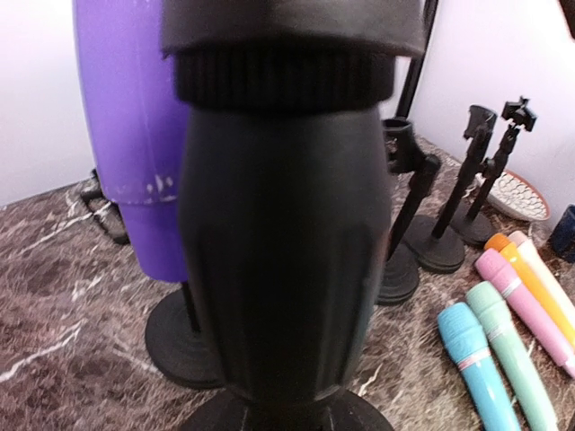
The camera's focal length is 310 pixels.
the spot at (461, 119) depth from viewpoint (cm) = 70.8
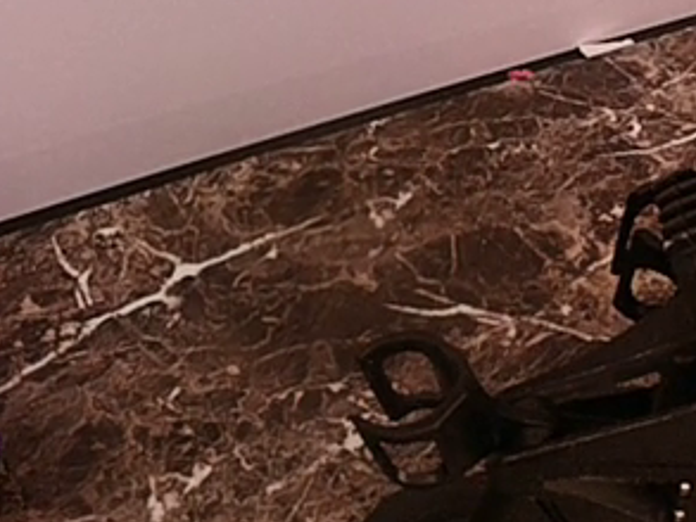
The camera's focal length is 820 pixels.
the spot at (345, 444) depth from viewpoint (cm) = 44.0
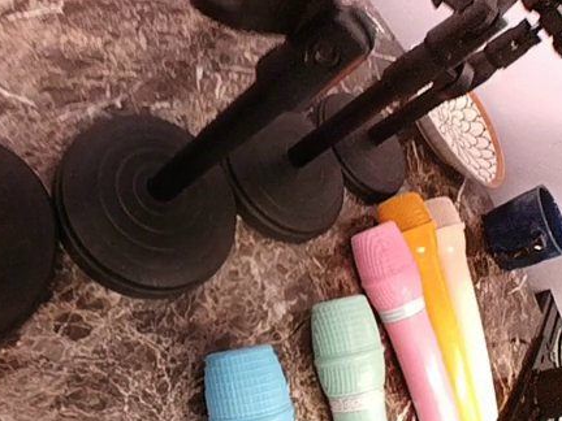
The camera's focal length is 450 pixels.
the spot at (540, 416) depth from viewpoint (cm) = 43.4
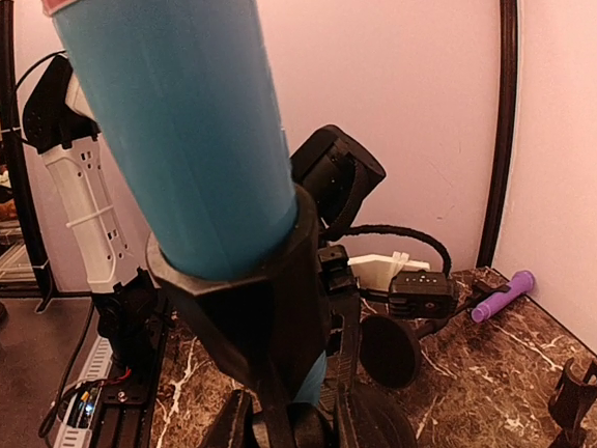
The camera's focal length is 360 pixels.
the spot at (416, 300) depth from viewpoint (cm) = 24.9
